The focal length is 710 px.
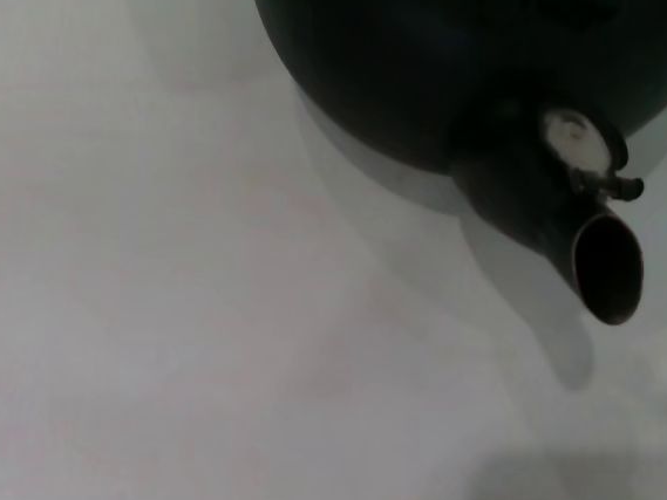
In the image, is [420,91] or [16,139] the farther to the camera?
[16,139]

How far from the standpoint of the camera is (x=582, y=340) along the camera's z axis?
0.22 m

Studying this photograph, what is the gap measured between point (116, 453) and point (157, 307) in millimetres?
42

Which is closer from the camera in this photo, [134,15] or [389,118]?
[389,118]

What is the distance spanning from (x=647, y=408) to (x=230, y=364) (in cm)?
12.9

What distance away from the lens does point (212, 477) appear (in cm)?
19.9

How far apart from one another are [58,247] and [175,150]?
0.04 metres

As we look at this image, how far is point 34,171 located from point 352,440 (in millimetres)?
124

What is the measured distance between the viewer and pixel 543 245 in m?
0.14

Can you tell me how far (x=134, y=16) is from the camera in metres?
0.24

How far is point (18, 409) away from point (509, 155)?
147 mm

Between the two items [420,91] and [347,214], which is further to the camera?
[347,214]

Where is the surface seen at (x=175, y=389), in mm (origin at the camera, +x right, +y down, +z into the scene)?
(-45, 40, 204)

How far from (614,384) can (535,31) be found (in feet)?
0.39

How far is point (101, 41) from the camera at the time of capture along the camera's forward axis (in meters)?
0.23

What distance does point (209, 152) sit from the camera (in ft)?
0.74

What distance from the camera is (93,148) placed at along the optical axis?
0.727 feet

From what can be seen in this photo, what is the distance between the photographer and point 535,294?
0.23 meters

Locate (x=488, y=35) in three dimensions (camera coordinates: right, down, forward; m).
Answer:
(0.034, -0.047, 0.156)

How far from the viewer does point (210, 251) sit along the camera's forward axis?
217 millimetres

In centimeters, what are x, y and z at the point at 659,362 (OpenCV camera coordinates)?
(10.3, 3.6, 22.4)
